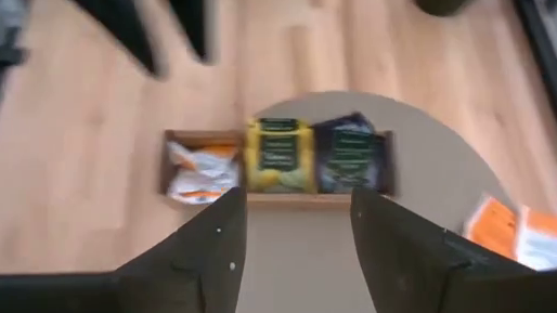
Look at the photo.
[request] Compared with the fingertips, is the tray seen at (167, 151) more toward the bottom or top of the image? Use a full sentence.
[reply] The tray seen at (167, 151) is closer to the top edge than the fingertips.
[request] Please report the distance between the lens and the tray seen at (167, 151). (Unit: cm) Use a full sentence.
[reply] Measured from the camera, the tray seen at (167, 151) is 36.6 cm away.
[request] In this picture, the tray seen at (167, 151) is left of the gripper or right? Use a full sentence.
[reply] Relative to the gripper, the tray seen at (167, 151) is on the left.
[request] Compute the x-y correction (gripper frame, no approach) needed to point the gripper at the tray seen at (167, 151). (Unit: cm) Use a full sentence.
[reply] To line the gripper up with the tray seen at (167, 151) in its own frame, it should move 11.8 cm to the left and 8.2 cm down.
